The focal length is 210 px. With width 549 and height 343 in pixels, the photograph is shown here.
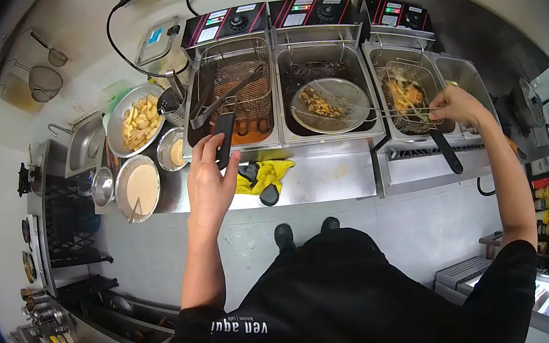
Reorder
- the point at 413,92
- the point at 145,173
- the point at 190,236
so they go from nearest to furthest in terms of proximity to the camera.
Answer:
the point at 190,236, the point at 413,92, the point at 145,173

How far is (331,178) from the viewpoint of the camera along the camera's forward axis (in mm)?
664

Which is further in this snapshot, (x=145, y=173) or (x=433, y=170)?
(x=145, y=173)

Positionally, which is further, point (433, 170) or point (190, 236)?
point (433, 170)

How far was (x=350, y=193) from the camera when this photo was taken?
63.9 cm

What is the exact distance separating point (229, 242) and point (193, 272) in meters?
1.203

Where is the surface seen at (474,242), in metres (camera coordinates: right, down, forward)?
(1.766, 0.619, 1.145)

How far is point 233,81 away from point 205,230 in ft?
1.535

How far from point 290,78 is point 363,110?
0.870ft

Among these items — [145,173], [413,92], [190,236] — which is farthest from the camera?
[145,173]

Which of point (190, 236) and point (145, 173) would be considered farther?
point (145, 173)

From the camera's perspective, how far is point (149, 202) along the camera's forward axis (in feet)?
2.184

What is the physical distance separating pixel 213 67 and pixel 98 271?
247.1cm

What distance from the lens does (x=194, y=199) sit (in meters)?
0.289

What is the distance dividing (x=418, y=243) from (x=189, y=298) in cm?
159.8

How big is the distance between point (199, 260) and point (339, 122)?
45.8 centimetres

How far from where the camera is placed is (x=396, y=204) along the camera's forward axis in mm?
1318

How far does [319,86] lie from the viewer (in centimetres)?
59.1

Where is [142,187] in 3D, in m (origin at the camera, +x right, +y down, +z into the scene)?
(-0.485, 0.057, 0.667)

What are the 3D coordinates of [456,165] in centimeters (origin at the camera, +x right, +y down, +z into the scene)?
(40.4, -1.6, 34.1)

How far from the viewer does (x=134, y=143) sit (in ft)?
2.271

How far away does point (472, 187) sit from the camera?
1.164 meters

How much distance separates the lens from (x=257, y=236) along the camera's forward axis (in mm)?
1415
